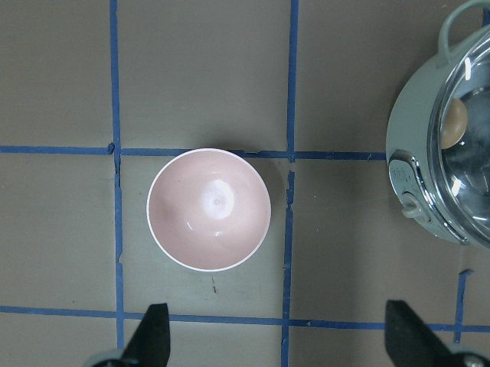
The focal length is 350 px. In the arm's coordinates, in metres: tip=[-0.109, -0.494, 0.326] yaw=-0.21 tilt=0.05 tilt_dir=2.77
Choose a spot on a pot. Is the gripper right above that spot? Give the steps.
Pot: at (438, 135)
Spot straight below the gripper: (269, 213)
Gap right in the image: about 0.165 m
Gap up in the image: about 0.086 m
Image right, in the arm's axes = (cos(yaw), sin(yaw)) = (cos(-0.21), sin(-0.21)) = (0.978, -0.208)
Image up, in the arm's axes = (-sin(yaw), cos(yaw)) = (0.208, 0.978)
Move = gap right * image right + gap up * image up = 0.165 * (0.978, -0.208) + 0.086 * (0.208, 0.978) = (0.179, 0.050) m
New position = tip + move = (-0.109, -0.494) + (0.179, 0.050) = (0.070, -0.444) m
Length of the move = sqrt(0.179^2 + 0.050^2) = 0.186 m
Lined up (within 0.02 m)? 0.186 >= 0.02, so no
